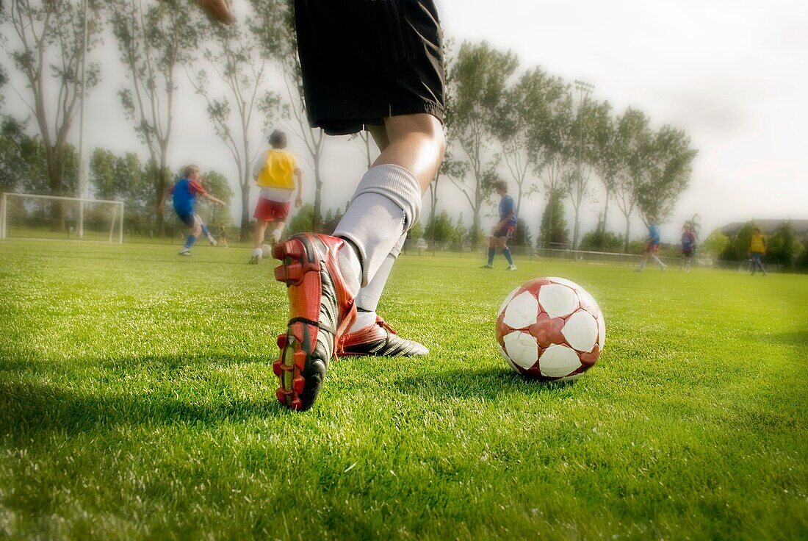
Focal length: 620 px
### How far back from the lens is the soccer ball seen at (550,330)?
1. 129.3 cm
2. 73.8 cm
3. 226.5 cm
1

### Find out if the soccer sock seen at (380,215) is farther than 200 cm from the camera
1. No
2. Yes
1

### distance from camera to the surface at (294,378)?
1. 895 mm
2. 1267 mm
1

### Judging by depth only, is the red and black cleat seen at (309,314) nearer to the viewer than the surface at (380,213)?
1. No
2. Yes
2

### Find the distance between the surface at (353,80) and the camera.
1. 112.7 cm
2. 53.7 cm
1

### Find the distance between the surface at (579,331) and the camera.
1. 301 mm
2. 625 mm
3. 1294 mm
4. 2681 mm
3

